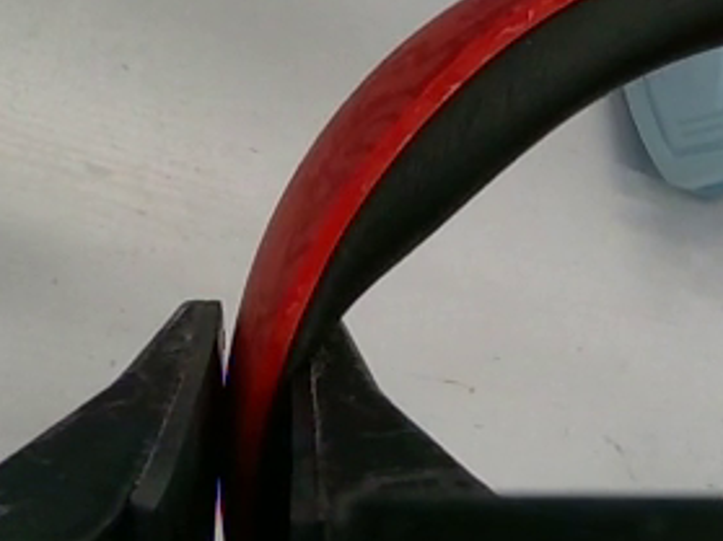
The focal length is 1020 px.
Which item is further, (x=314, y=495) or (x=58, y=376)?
(x=58, y=376)

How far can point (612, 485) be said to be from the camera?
1.837 ft

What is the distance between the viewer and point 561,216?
0.538 metres

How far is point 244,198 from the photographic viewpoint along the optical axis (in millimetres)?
441

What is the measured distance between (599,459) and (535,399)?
57 mm

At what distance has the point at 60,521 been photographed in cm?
7.2

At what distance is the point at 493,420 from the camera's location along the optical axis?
516 millimetres

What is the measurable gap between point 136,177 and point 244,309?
30.6 cm

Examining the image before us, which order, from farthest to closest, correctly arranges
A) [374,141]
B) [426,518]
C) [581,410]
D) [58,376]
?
[581,410] → [58,376] → [374,141] → [426,518]

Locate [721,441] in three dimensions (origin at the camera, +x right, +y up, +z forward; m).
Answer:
(0.207, -0.098, 0.606)

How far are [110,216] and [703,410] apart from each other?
1.201 feet

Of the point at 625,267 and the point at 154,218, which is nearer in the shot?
the point at 154,218

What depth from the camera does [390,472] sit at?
3.37 inches

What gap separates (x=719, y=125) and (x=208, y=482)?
1.452ft

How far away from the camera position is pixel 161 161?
42.0cm

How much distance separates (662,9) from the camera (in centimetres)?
12.3

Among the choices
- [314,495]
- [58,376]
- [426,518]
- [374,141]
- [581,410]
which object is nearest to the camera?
[426,518]

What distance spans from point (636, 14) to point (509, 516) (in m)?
0.101

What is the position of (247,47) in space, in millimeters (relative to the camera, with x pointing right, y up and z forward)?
(-50, 98, 440)

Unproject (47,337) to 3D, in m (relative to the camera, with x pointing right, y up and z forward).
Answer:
(-0.124, -0.026, 0.396)

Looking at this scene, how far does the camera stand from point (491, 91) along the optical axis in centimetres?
12.1

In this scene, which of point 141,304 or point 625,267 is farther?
point 625,267

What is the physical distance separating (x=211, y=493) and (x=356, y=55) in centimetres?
36.8
